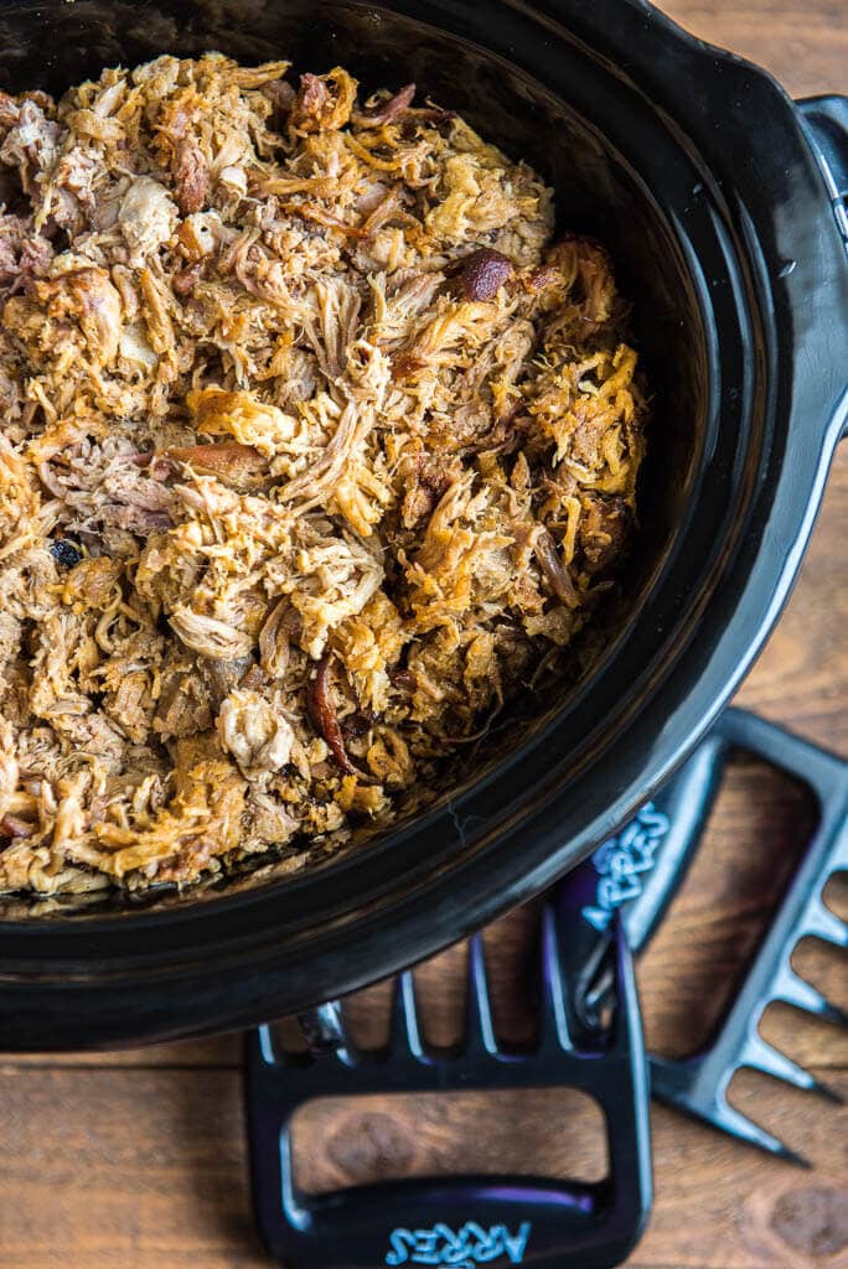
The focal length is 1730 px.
**Question:** Does pixel column 265, row 341 fall at a range of less than 220 mm from the camera? Write 1 for yes and 0 for no.
**Answer:** 0

**Question:** Pixel column 644, row 879 or pixel column 743, row 357: which one is farther away from the camera?
**Answer:** Pixel column 644, row 879.

**Question:** Give me the depth of the dark meat bit at pixel column 329, row 718.
**Answer:** 451 mm.

**Question:** what depth is pixel column 686, row 519 at
**Answer:** 430 mm.

**Question:** For the log: distance between pixel column 265, row 341 and the dark meat bit at pixel column 329, row 718?
**Answer:** 99 mm.

**Question:** distance pixel column 644, row 879 and pixel column 743, row 357
**Answer:** 182 mm.

